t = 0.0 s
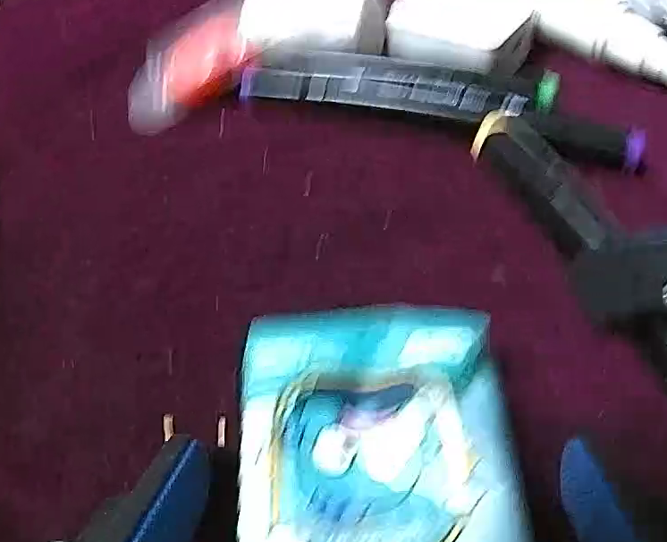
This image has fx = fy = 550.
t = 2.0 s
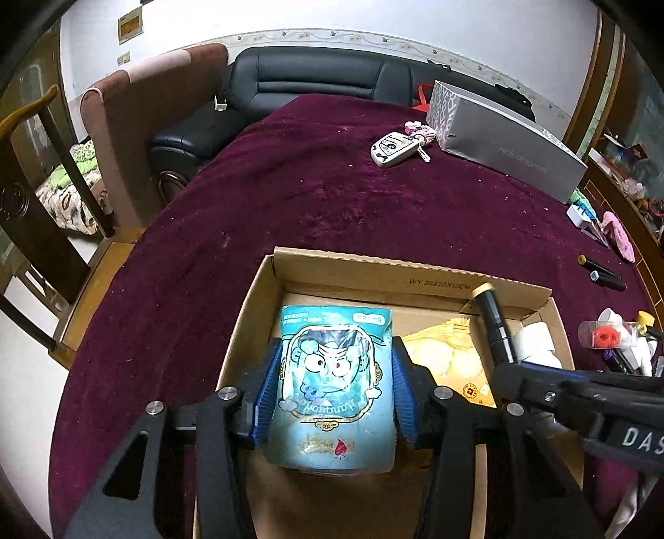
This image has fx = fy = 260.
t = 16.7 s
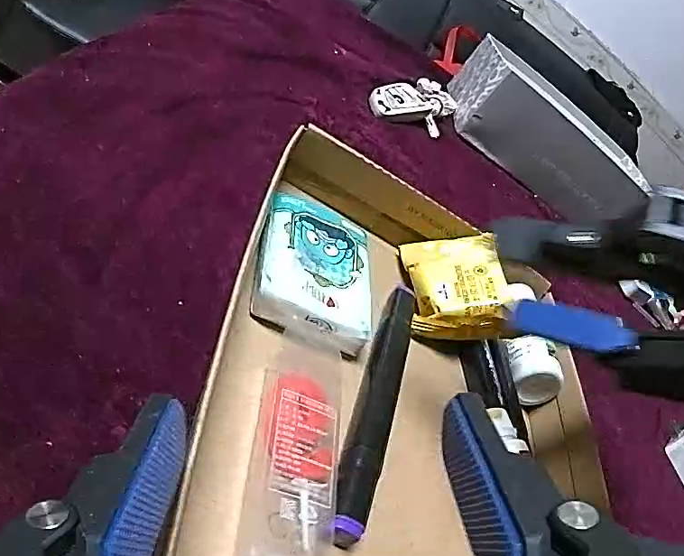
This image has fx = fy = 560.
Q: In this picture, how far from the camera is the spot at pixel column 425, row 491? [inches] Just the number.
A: 8.7
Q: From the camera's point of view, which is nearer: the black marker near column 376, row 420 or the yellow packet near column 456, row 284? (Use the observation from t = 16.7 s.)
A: black marker
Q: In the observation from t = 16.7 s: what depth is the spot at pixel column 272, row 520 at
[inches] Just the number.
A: 6.8
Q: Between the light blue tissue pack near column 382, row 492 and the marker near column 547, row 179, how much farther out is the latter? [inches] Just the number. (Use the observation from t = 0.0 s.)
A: 2.0
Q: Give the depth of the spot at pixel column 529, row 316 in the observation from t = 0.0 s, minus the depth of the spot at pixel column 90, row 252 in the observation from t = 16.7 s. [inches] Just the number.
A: -2.2
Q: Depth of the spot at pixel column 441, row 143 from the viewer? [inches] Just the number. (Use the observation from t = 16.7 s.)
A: 20.9
